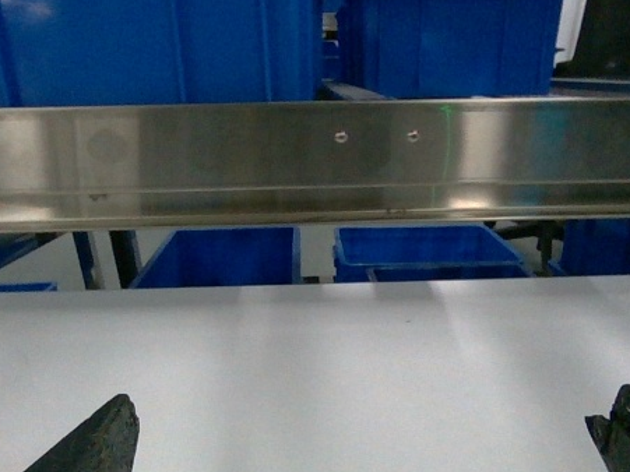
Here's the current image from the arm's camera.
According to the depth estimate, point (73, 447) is 3 in from the camera.
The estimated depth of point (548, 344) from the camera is 18 in.
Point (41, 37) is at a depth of 17 in.
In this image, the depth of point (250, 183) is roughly 18 in.
